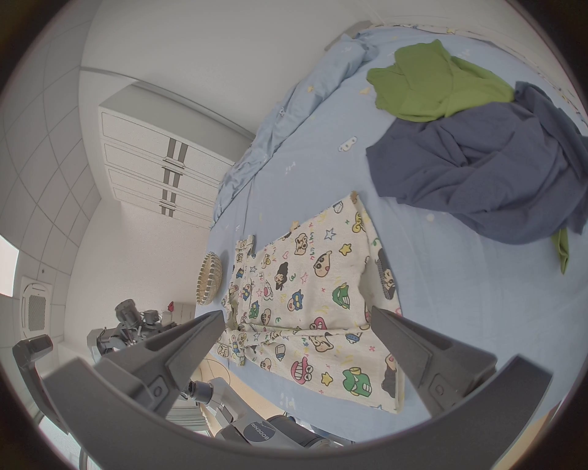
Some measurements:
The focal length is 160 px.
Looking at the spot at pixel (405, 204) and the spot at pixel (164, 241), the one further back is the spot at pixel (164, 241).
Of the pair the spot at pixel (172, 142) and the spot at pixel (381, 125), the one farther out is the spot at pixel (172, 142).
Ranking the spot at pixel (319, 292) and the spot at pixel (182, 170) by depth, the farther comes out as the spot at pixel (182, 170).
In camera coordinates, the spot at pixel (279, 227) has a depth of 45 cm.
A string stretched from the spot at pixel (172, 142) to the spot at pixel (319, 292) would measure 167 cm.
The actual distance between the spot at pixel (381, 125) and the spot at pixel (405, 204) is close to 20 cm.
